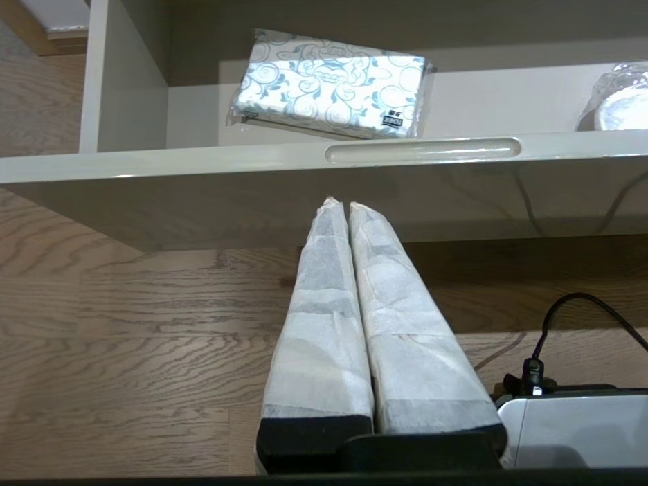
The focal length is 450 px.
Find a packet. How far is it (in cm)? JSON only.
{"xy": [334, 84], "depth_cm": 49.2}
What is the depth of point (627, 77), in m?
0.505
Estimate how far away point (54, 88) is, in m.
1.008
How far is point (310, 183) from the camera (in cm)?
31.4
